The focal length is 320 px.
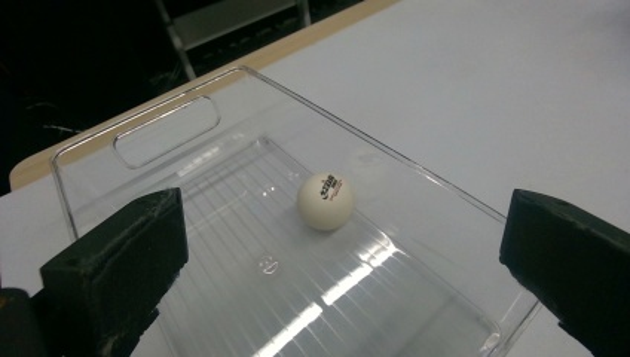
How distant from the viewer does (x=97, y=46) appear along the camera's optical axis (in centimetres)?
120.4

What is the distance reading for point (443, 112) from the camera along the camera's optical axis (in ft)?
1.052

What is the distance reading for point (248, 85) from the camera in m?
0.403

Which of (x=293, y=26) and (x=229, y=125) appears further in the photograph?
(x=293, y=26)

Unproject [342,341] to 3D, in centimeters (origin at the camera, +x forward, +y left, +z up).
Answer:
(18.8, -1.6, -9.5)

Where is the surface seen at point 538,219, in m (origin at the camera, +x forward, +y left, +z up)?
(0.078, -0.054, -0.010)

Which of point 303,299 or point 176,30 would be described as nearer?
point 303,299

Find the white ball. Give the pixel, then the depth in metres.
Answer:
[324,201], 0.218 metres

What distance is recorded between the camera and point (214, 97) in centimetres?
39.6

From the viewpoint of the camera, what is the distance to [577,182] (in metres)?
0.244

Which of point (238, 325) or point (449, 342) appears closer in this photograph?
point (449, 342)

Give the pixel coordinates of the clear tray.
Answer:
[184, 121]

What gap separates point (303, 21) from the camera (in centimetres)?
193.4

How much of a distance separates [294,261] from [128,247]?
0.565 ft

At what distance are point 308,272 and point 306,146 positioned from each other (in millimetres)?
132

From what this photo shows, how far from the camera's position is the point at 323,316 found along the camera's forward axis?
200mm

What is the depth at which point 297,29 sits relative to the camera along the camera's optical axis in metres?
2.139

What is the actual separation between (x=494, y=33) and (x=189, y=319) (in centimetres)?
47.1

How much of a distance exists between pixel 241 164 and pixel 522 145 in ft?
0.822
